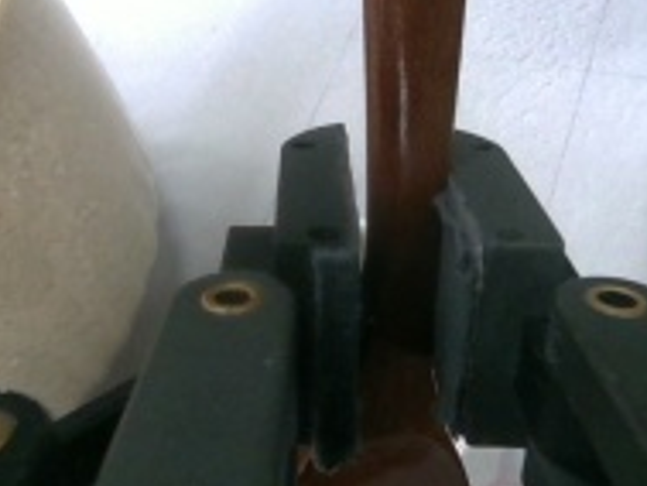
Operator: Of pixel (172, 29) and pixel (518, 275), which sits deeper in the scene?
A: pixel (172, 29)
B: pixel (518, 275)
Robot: A: pixel (172, 29)
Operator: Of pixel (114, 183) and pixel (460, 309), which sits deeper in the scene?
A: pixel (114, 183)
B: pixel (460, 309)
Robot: A: pixel (114, 183)
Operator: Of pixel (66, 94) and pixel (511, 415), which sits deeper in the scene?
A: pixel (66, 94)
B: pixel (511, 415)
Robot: A: pixel (66, 94)
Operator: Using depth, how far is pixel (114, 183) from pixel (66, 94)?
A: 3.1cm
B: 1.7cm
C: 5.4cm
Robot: A: 3.1cm
